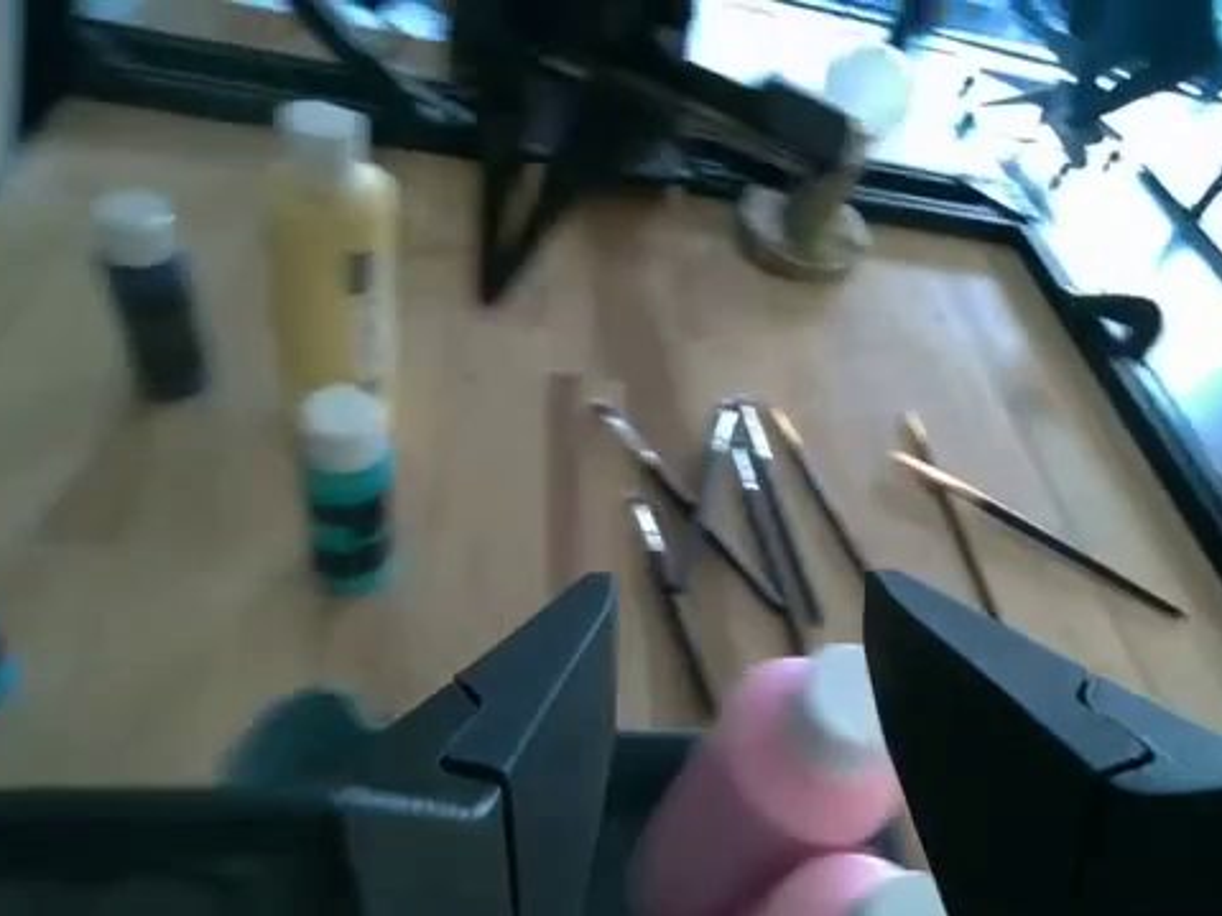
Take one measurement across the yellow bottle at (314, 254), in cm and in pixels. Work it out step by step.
Real size ≈ 4.7 cm
Opposite edges: (268, 254), (393, 256)
Apparent size = √((393 - 268)² + (256 - 254)²) = 125 px
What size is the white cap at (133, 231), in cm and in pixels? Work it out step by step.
Real size ≈ 3.2 cm
Opposite edges: (133, 190), (133, 266)
Apparent size = 266 - 190 = 76 px
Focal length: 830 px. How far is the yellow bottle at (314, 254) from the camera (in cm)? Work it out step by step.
Depth = focal length × real size / apparent size = 830 × 4.7 / 125 = 31.2 cm
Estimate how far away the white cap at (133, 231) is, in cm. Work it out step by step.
Depth = focal length × real size / apparent size = 830 × 3.2 / 76 = 34.9 cm
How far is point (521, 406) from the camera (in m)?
0.46
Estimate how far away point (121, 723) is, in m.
0.30
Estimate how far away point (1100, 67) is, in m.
2.28
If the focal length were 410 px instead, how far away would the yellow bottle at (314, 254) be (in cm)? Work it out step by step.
Depth = focal length × real size / apparent size = 410 × 4.7 / 125 = 15.4 cm
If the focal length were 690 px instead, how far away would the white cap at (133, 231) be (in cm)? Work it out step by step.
Depth = focal length × real size / apparent size = 690 × 3.2 / 76 = 29.1 cm
